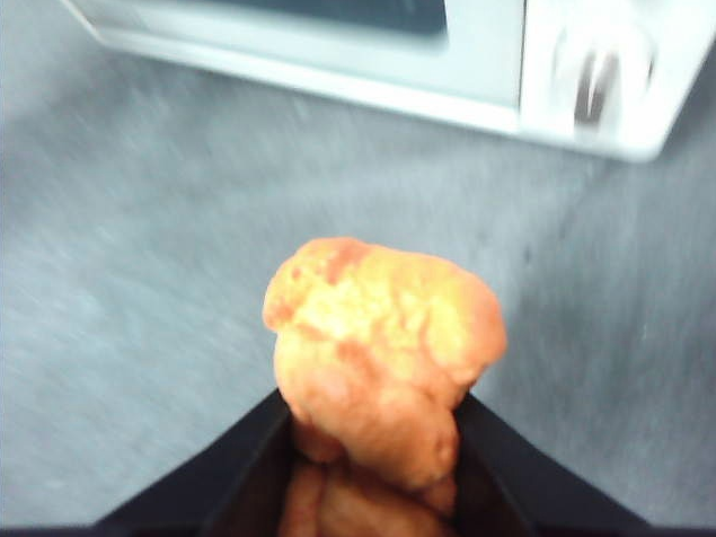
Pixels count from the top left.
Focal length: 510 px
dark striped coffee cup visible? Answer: No
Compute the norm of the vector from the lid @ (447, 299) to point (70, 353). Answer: Not in this picture
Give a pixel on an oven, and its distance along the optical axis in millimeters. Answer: (448, 55), 235 millimetres
